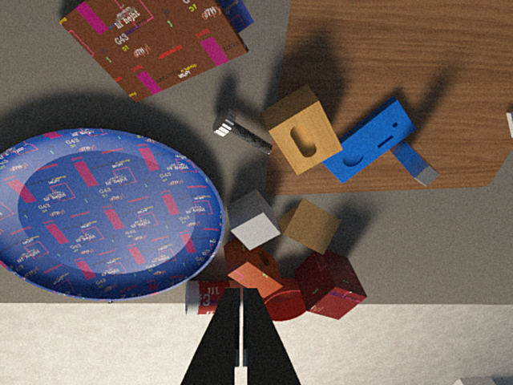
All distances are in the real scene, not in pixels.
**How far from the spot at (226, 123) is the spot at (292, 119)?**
About 0.06 metres

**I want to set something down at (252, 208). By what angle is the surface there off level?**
About 90°

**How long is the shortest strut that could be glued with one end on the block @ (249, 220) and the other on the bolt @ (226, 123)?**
About 0.06 metres

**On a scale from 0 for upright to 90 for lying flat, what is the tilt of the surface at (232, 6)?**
About 90°

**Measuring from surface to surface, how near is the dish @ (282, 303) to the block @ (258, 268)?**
About 0.03 metres

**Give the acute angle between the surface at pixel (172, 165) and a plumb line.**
About 71°

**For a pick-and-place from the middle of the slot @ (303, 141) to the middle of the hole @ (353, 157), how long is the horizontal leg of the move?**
About 0.09 metres

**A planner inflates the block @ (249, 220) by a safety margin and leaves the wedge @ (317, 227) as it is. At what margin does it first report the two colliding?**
About 0.02 metres

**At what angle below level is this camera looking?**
About 50°

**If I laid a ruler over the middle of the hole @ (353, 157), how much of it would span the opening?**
About 0.03 metres

